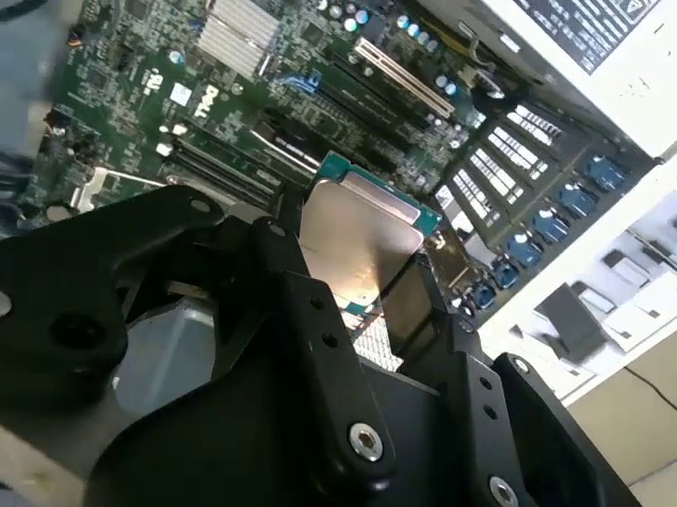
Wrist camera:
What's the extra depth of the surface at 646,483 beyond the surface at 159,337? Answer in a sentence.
The surface at 646,483 sits deeper in the scene than the surface at 159,337, by 2063 mm.
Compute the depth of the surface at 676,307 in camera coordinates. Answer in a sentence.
The camera's distance to the surface at 676,307 comes out to 495 mm.
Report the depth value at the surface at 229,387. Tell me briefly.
The camera depth at the surface at 229,387 is 70 mm.
